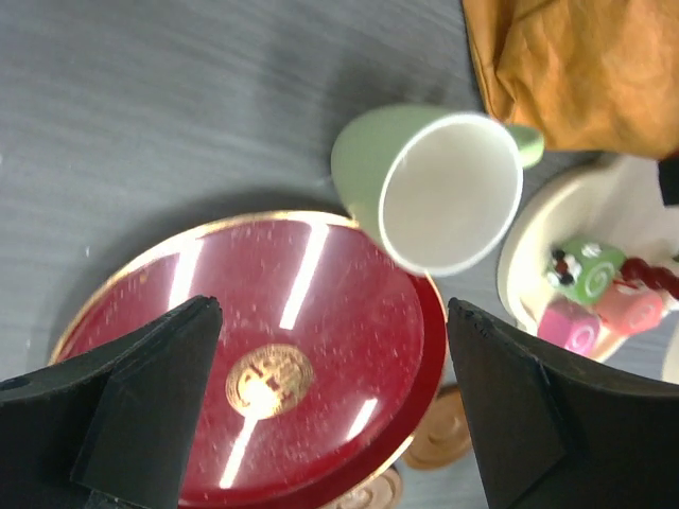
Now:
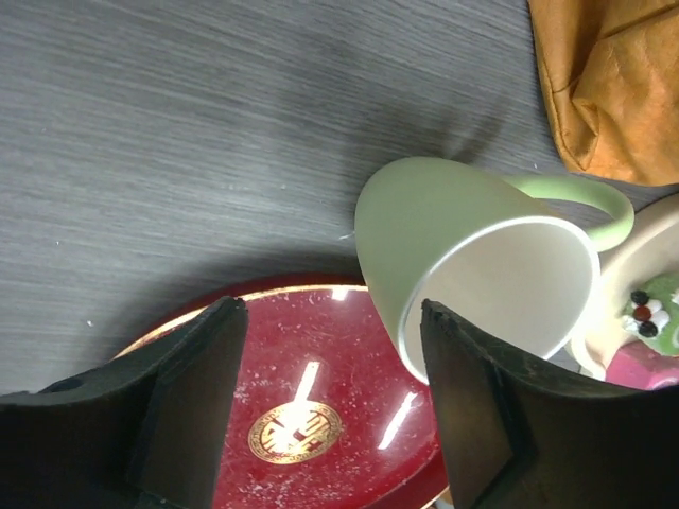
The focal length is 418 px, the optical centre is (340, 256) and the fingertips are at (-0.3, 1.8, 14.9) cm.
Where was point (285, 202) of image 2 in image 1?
[273, 146]
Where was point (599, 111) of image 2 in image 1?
[516, 83]
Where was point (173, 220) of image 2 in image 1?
[176, 155]
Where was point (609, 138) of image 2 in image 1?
[524, 106]
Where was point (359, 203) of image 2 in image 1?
[334, 151]
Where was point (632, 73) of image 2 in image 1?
[536, 47]
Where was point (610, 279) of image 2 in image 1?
[535, 240]
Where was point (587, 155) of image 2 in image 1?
[509, 117]
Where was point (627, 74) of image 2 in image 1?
[532, 48]
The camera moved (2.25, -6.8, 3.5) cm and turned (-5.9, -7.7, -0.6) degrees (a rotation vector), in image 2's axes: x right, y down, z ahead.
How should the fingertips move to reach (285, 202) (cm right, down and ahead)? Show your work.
Match in image 1: (273, 146)
Lens distortion: small
Corrected for the turn = (273, 146) rotated by (5.9, 7.7, 0.6) degrees = (330, 100)
Disparity in y = 100 - 202 = -102 px
Pixels from centre = 100 - 256 = -156 px
Depth = (focal length · move down - pixels from centre · move ahead) / disparity = (418 · (-6.8) - (-156) · 3.5) / (-102) = (-2842.4 - (-546)) / (-102) = -2296.4 / (-102) = 22.5 cm
Right of the camera = (x - centre x) · depth / focal length = (285 - 340) · 22.5 / 418 = -3.0 cm
Down from the camera = (y - centre y) · depth / focal length = (202 - 256) · 22.5 / 418 = -2.9 cm
Offset = (right, down, depth) - fingertips = (-3.0, -2.9, 22.5) - (-0.3, 1.8, 14.9) = (-2.7, -4.7, 7.6) cm
Between the fingers? no
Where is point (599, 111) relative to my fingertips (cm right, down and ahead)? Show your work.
Match in image 1: (516, 83)
Lens distortion: small
Corrected for the turn = (516, 83) rotated by (5.9, 7.7, 0.6) degrees = (601, 17)
Disparity in y = 17 - 111 = -94 px
Pixels from centre = 17 - 256 = -239 px
Depth = (focal length · move down - pixels from centre · move ahead) / disparity = (418 · (-6.8) - (-239) · 3.5) / (-94) = (-2842.4 - (-836.5)) / (-94) = -2005.9 / (-94) = 21.3 cm
Right of the camera ≈ 13.4 cm
Down from the camera ≈ -7.5 cm
Offset = (right, down, depth) - fingertips = (13.4, -7.5, 21.3) - (-0.3, 1.8, 14.9) = (13.7, -9.3, 6.4) cm
Between the fingers? no
